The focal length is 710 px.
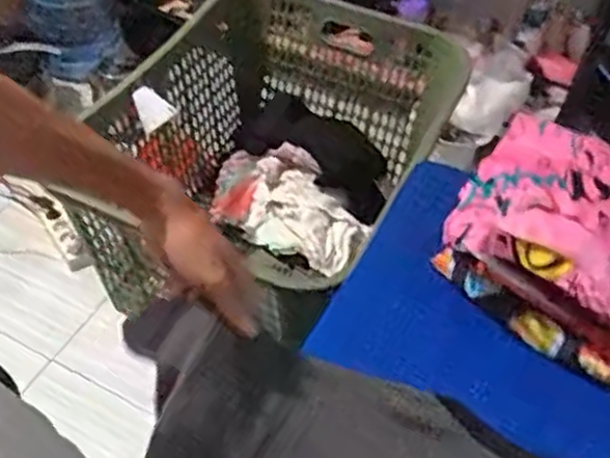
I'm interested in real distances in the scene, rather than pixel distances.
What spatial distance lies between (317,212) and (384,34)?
0.997 feet

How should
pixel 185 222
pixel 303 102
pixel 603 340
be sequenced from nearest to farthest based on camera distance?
pixel 185 222, pixel 603 340, pixel 303 102

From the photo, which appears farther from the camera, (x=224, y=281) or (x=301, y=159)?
(x=301, y=159)

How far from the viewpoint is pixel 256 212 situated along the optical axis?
3.850 ft

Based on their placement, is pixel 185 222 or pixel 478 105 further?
pixel 478 105

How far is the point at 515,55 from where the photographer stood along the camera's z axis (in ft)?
6.276

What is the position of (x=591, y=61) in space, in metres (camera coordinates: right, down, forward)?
(0.939, -0.548, 2.322)

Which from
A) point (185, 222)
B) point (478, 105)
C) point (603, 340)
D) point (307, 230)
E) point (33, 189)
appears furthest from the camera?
point (478, 105)

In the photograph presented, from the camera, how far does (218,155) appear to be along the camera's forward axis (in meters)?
1.268

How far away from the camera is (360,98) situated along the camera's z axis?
121.0cm

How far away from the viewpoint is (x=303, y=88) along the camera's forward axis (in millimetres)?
1270

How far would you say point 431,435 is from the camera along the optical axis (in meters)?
0.601

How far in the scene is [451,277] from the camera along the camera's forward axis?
0.725 m

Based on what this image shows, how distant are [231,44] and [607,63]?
150.6 centimetres

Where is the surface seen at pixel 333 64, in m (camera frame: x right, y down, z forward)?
(0.049, -0.281, 1.205)

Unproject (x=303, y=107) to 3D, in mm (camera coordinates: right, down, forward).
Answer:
(-3, -222, 1288)

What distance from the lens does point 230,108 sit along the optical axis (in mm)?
1264

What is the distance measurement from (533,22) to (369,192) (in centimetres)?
118.8

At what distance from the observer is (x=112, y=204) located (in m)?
0.536

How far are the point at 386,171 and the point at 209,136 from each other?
32.8 centimetres

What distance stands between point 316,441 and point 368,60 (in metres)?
0.732

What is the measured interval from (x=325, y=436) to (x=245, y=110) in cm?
85.9

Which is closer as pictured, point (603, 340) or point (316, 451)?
point (316, 451)
